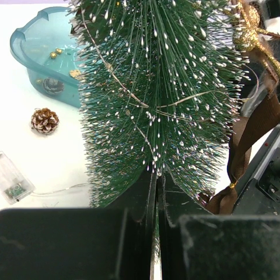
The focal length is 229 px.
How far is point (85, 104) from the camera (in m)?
0.128
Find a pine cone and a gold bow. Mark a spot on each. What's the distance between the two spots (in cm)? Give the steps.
Pine cone: pixel (44, 120), depth ~ 37.8 cm
Gold bow: pixel (252, 36), depth ~ 11.7 cm
Gap across the image ~ 23.6 cm
Depth gap = 37.8 - 11.7 = 26.1 cm
Distance = sqrt(gap across the image**2 + depth gap**2) = sqrt(23.6**2 + 26.1**2) = 35.2 cm
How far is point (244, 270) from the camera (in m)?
0.028
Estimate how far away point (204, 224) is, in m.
0.032
